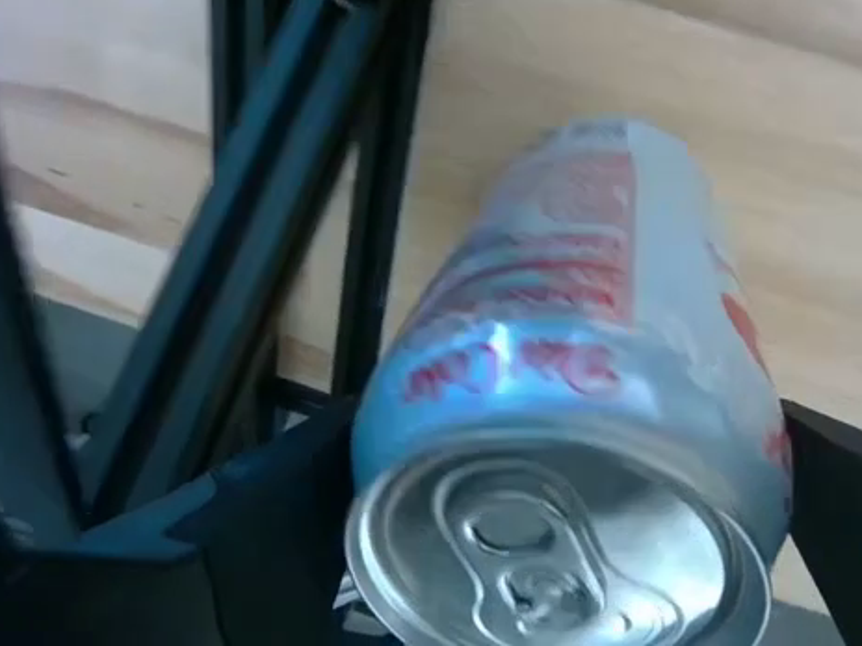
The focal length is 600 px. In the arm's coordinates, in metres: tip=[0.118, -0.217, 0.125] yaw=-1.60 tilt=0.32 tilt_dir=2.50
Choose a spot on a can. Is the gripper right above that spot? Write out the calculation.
Can: at (569, 518)
Spot straight below the gripper: (569, 422)
Offset right in the picture ≈ 0.003 m
Offset up in the picture ≈ 0.008 m, after correcting for the viewing angle (in raw pixels, the point is below the landing spot)
Picture right, in the arm's axes = (cos(yaw), sin(yaw)) = (cos(-1.60), sin(-1.60)) = (-0.029, -1.000)
Picture up, in the arm's axes = (-sin(yaw), cos(yaw)) = (1.000, -0.029)
Move = offset right * picture right + offset up * picture up = 0.003 * (-0.029, -1.000) + 0.008 * (1.000, -0.029) = (0.008, -0.003) m
Target = tip + move = (0.118, -0.217) + (0.008, -0.003) = (0.126, -0.220) m
Distance to move = sqrt(0.008^2 + (-0.003)^2) = 0.009 m
Lined up (within 0.02 m)? 0.009 < 0.02, so yes
